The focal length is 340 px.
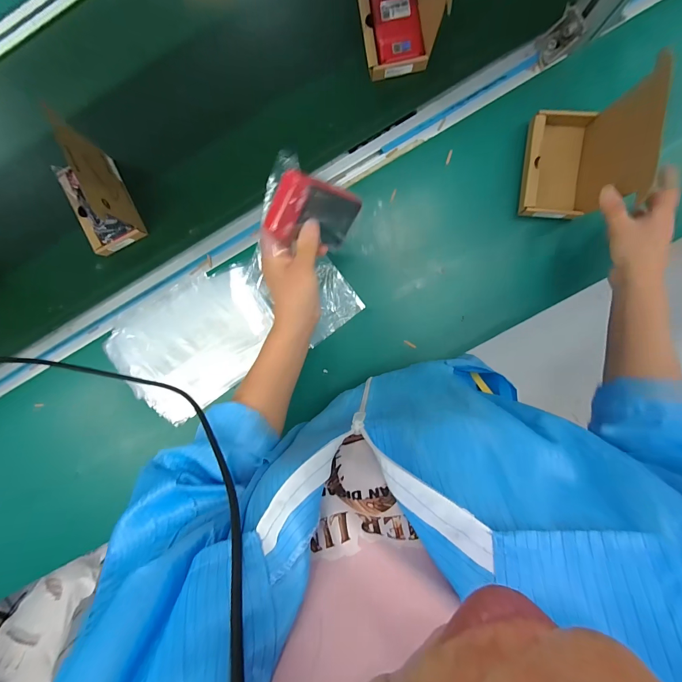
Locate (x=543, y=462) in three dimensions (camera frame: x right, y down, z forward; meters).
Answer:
(0.124, 0.074, 0.207)

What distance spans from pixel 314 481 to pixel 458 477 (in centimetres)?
8.8

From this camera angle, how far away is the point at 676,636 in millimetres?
126

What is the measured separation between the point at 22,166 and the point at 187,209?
238mm

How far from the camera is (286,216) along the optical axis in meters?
0.320

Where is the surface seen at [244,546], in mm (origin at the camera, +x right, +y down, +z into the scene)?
(-56, 120, 197)

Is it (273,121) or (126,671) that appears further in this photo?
(273,121)

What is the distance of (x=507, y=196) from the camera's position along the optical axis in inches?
19.41

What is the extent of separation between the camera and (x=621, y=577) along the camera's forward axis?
14.2 centimetres

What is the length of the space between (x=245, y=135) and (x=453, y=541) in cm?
60.9

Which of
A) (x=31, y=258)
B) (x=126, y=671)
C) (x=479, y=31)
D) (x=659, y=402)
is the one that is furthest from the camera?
(x=31, y=258)

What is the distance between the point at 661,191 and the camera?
0.374 meters

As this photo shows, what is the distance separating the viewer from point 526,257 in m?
0.503

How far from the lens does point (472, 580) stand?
15.3 cm

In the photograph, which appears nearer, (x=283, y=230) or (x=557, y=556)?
(x=557, y=556)

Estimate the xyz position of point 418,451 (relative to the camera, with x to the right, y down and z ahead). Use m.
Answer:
(0.053, 0.076, 0.231)

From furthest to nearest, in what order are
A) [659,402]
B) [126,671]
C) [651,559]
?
[659,402]
[126,671]
[651,559]

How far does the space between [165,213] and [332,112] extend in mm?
310

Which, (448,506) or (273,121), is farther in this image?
(273,121)

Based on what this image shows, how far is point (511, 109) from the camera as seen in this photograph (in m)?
0.478

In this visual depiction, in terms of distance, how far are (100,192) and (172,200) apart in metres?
0.115

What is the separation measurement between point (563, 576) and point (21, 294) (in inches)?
30.91

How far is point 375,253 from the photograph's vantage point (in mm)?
498
